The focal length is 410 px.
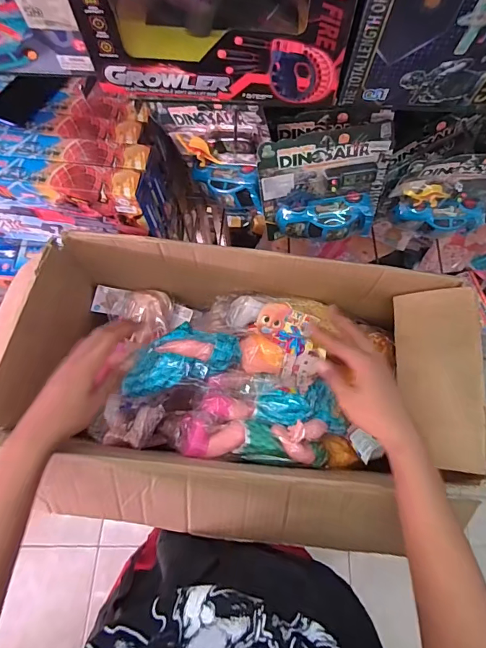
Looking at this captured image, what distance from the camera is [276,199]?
612mm

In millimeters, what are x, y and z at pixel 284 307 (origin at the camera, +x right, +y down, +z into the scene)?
(69, -31, 649)

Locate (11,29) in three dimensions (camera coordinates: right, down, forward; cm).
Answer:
(-22.3, -28.4, 36.6)

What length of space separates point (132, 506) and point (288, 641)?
28.6cm

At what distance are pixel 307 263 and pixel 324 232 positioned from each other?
5.7 cm

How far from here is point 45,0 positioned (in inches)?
13.17

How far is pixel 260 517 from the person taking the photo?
57.8cm

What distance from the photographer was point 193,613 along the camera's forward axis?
1.408ft

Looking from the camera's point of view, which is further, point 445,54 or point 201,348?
point 201,348

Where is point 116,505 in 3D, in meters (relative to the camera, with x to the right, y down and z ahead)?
(-0.164, 0.233, 0.607)

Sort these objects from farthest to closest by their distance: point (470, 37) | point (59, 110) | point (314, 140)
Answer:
point (59, 110) → point (314, 140) → point (470, 37)

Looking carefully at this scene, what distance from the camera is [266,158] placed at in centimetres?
54.4

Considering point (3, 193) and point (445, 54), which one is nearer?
point (445, 54)

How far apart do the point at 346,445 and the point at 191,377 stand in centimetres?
28.1

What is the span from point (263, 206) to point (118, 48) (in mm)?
316

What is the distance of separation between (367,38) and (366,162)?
9.70 inches

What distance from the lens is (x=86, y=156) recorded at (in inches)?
24.66

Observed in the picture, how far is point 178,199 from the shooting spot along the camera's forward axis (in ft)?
3.08

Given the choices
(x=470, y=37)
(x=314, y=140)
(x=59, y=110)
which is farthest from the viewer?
(x=59, y=110)

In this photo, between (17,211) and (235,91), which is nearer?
(235,91)

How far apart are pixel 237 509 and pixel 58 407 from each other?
10.12 inches

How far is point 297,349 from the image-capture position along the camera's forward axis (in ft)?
2.00

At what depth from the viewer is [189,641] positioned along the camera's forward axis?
400 millimetres
